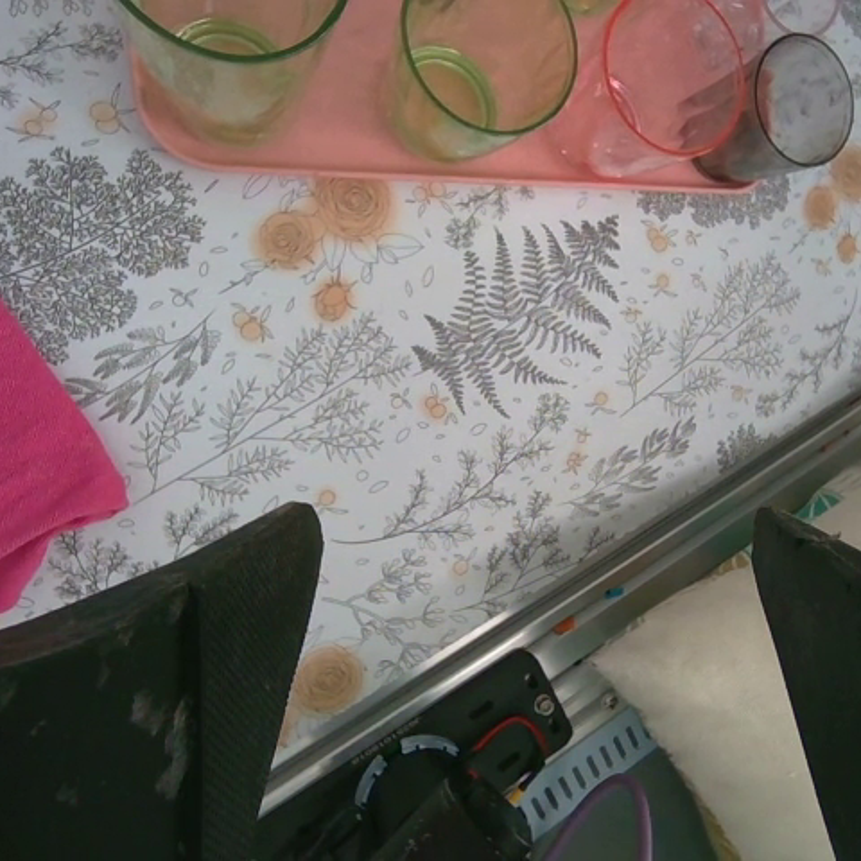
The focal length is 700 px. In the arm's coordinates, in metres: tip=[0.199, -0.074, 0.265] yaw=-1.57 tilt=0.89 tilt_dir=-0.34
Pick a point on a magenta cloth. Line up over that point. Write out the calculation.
Magenta cloth: pixel (15, 449)
Going straight down, the gripper lands at: (361, 444)
Gap right in the picture: about -0.156 m
Gap up in the picture: about 0.004 m
Picture right, in the arm's axes = (cos(yaw), sin(yaw)) = (cos(-1.57), sin(-1.57)) = (0.001, -1.000)
Picture up, in the arm's axes = (-sin(yaw), cos(yaw)) = (1.000, 0.001)
Move = gap right * picture right + gap up * picture up = -0.156 * (0.001, -1.000) + 0.004 * (1.000, 0.001) = (0.004, 0.156) m
Target = tip + move = (0.199, -0.074) + (0.004, 0.156) = (0.203, 0.082) m
Distance to move = sqrt(0.004^2 + 0.156^2) = 0.156 m
Lined up before moving (within 0.02 m)? 0.156 >= 0.02, so no
